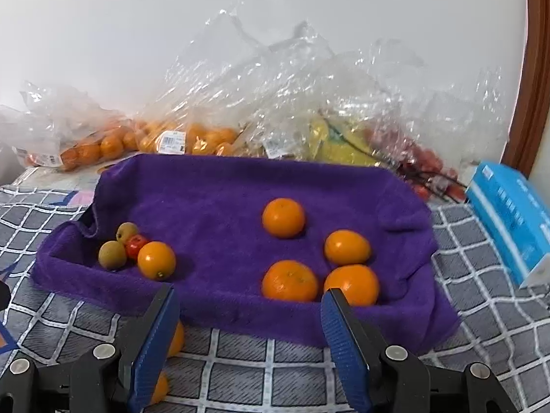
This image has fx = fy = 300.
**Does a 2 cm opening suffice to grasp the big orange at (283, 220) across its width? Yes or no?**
no

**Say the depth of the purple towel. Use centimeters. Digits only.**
34.4

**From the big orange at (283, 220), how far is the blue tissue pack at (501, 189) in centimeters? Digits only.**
25.8

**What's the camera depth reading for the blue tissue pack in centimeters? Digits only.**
25.3

